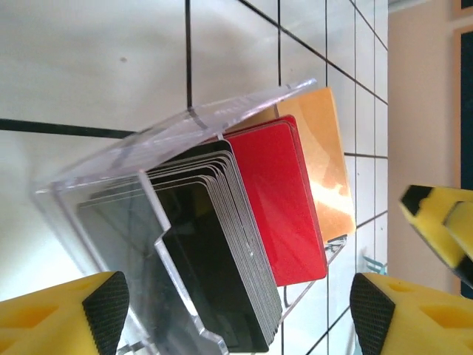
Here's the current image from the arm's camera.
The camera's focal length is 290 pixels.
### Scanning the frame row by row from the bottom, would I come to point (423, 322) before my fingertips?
Yes.

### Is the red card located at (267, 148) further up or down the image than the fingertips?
Up.

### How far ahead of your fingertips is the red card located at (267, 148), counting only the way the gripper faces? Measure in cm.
5.0 cm.

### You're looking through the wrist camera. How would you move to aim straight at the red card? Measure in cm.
1.2 cm to the right, 2.8 cm up.

